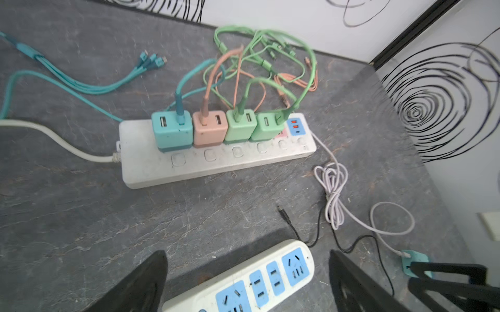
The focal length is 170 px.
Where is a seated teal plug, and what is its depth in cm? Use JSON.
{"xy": [172, 129], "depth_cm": 18.8}
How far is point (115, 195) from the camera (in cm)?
21.4
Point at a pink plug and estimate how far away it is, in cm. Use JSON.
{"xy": [210, 126], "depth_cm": 20.6}
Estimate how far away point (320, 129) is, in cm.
39.1
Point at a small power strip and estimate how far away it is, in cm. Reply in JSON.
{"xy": [244, 286], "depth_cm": 20.2}
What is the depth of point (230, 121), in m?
0.220
